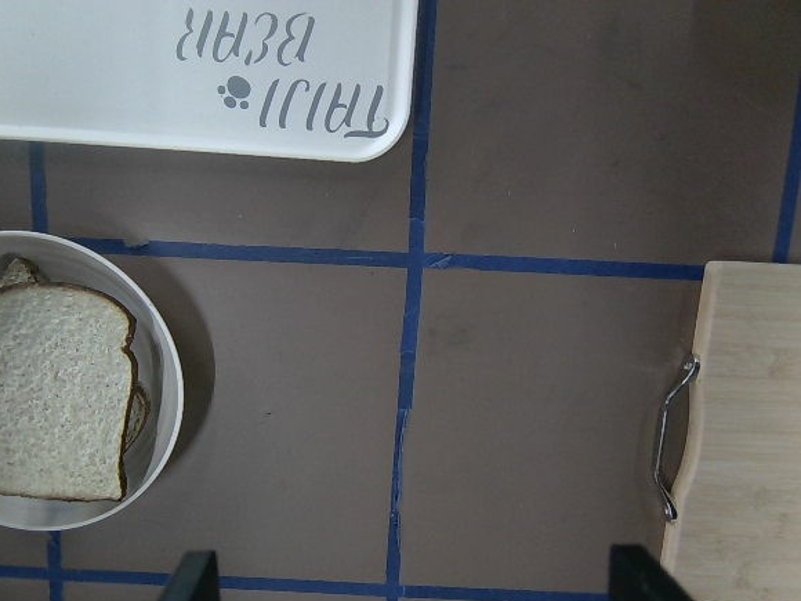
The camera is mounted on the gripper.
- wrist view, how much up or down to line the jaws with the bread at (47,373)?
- Up by 1.1 cm.
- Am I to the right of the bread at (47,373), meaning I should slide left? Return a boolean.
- True
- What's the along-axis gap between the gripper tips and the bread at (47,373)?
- Roughly 23.7 cm.
